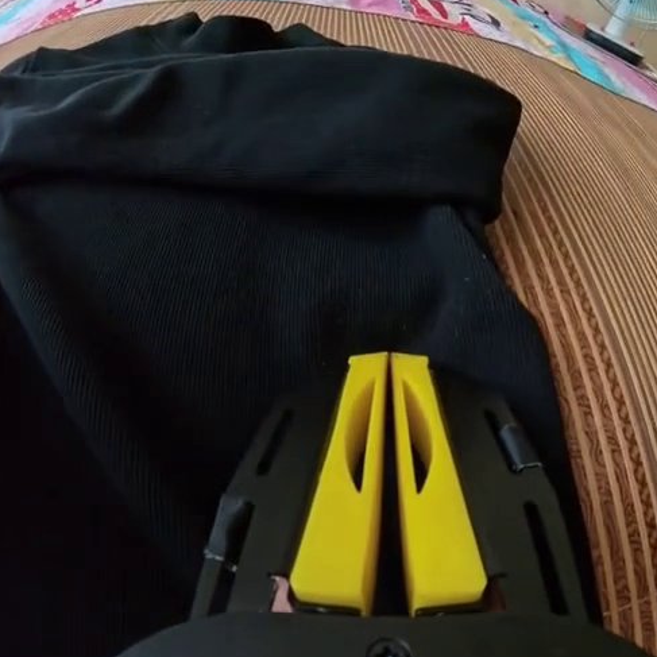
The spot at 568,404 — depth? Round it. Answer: roughly 16 cm
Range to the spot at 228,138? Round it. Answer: roughly 20 cm
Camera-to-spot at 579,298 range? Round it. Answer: roughly 20 cm
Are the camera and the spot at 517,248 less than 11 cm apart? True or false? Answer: false
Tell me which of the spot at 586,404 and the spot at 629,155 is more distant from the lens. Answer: the spot at 629,155
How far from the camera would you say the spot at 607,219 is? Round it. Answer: roughly 25 cm
